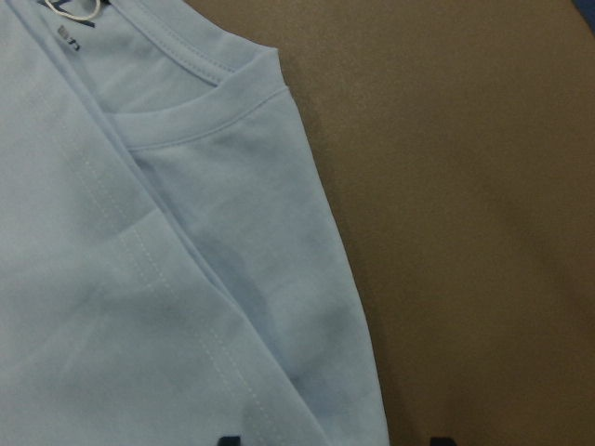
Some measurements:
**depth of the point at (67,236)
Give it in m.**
0.184 m

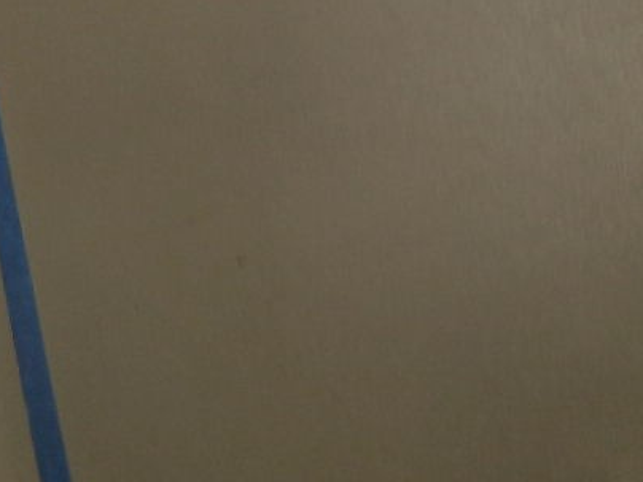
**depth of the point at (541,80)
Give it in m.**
0.220 m

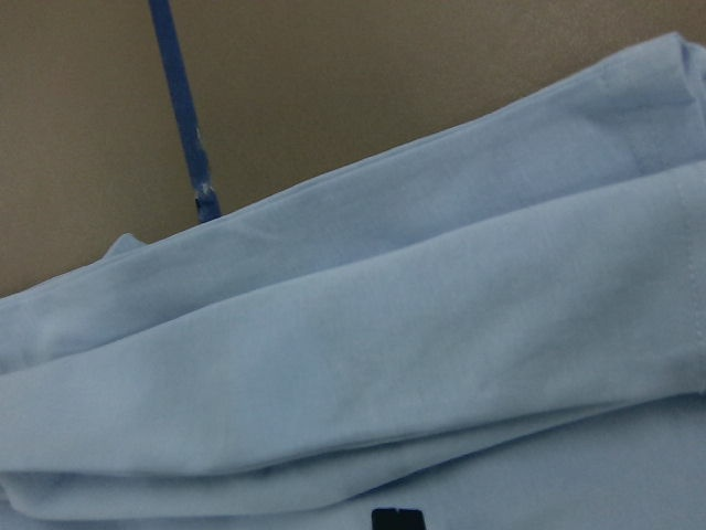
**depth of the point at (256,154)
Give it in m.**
0.209 m

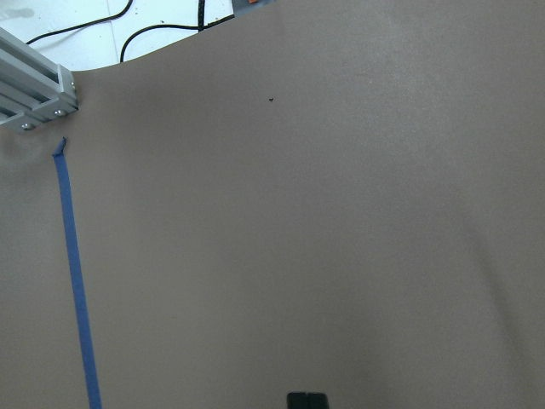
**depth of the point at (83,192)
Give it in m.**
0.320 m

